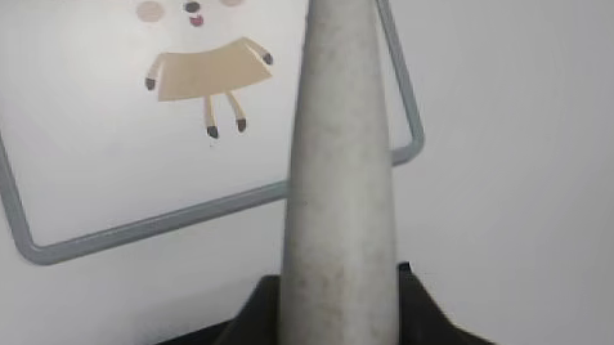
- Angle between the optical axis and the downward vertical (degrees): 12
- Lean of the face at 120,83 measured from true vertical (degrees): 90
